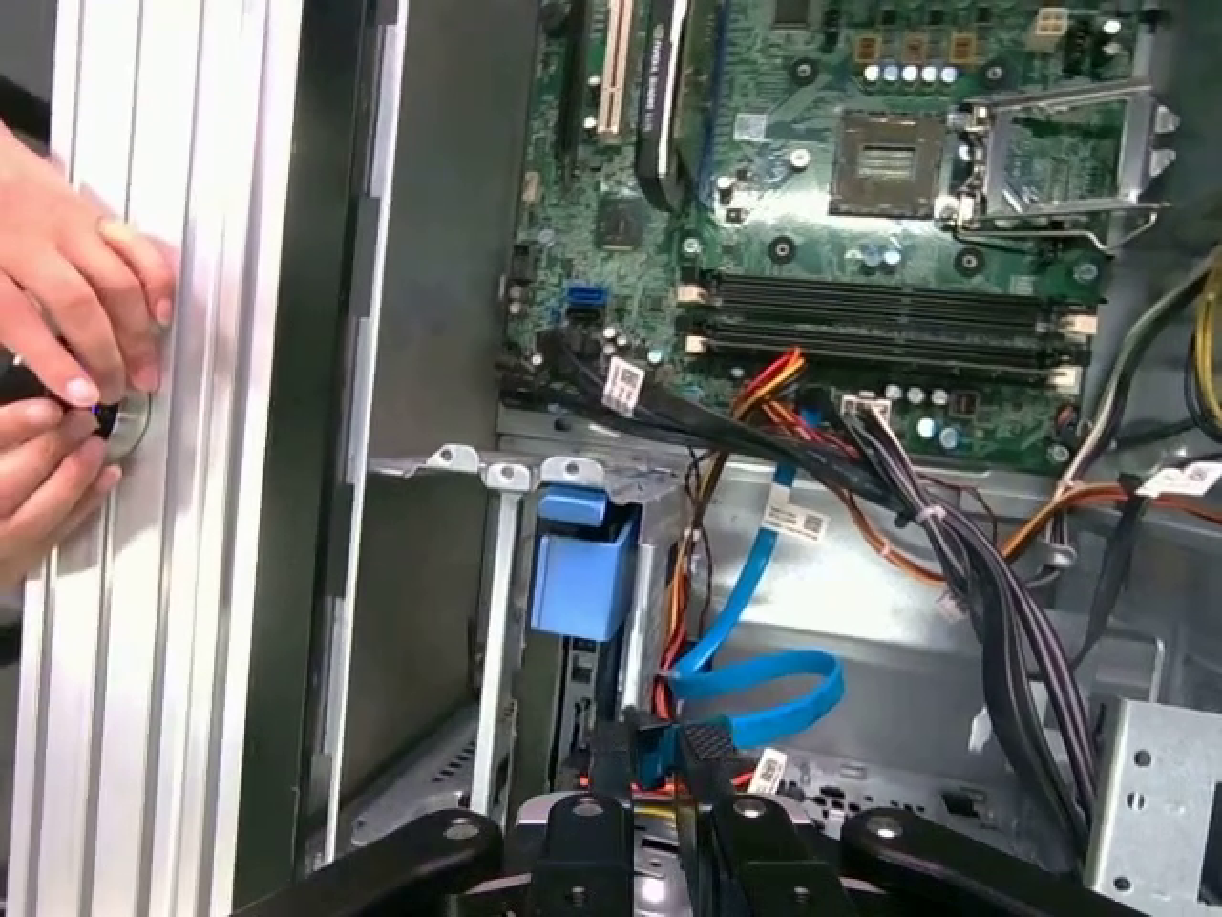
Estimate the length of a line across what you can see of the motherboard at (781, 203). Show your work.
Real size ≈ 24.3 cm
Opposite edges: (524, 175), (1122, 242)
Size in the image = √((1122 − 524)² + (242 − 175)²) = 602 px
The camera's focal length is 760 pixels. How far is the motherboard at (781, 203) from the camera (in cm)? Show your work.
Distance = focal length × real size ÷ size in the image = 760 × 24.3 ÷ 602 = 30.7 cm
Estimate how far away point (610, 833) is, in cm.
10.7
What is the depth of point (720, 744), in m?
0.149
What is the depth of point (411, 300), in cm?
24.2
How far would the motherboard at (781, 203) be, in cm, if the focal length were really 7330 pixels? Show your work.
Distance = focal length × real size ÷ size in the image = 7330 × 24.3 ÷ 602 = 295.9 cm
